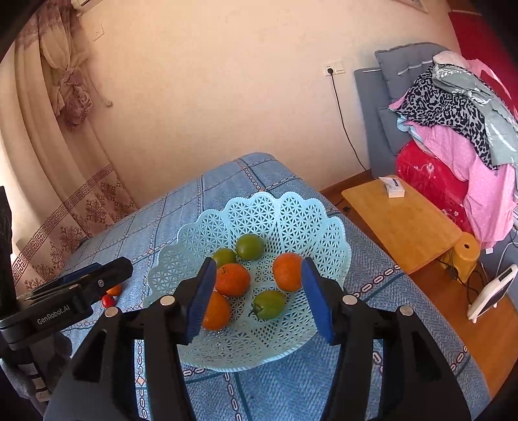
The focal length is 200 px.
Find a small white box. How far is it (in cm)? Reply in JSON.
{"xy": [392, 185], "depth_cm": 82.3}
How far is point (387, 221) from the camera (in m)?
0.732
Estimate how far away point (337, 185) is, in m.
1.433
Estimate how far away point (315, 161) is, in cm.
130.3
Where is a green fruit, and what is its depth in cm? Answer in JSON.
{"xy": [251, 244], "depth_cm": 23.2}
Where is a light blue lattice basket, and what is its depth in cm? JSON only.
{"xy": [290, 222], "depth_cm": 24.2}
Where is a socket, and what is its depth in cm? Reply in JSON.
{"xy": [337, 66], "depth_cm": 97.4}
